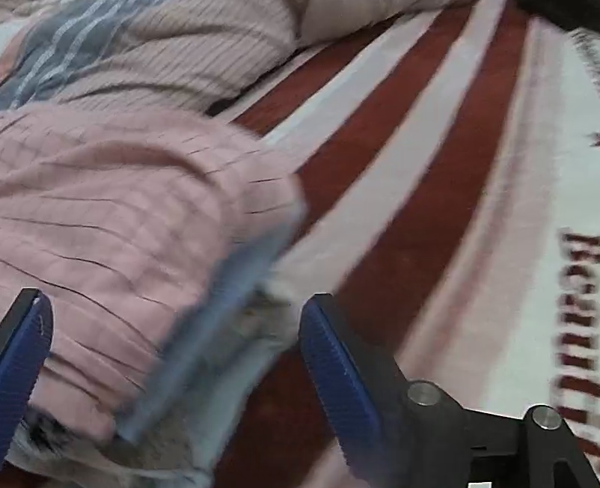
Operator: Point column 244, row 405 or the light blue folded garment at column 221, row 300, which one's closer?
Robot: the light blue folded garment at column 221, row 300
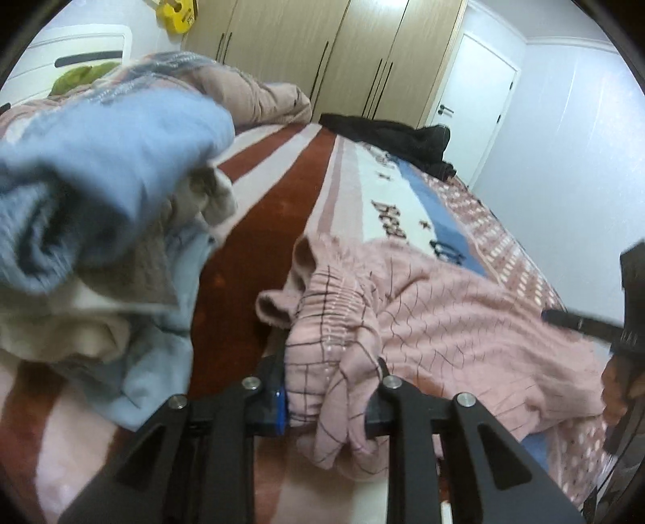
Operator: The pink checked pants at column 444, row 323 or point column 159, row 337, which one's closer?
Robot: point column 159, row 337
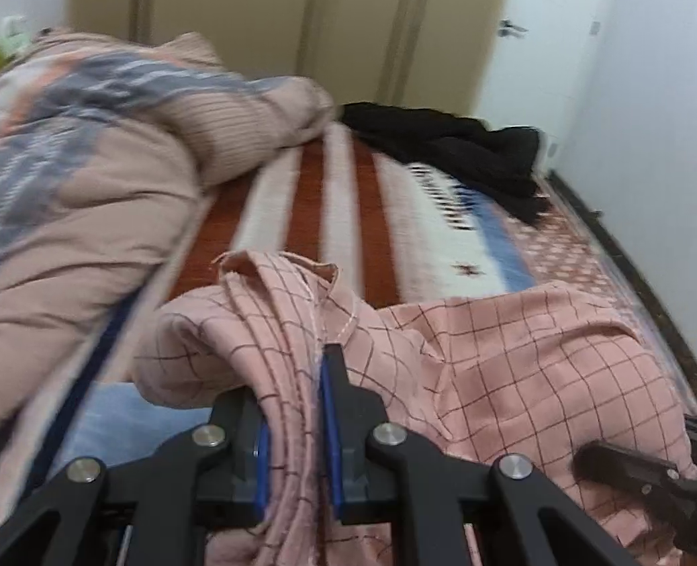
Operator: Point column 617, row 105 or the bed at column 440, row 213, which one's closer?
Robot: the bed at column 440, row 213
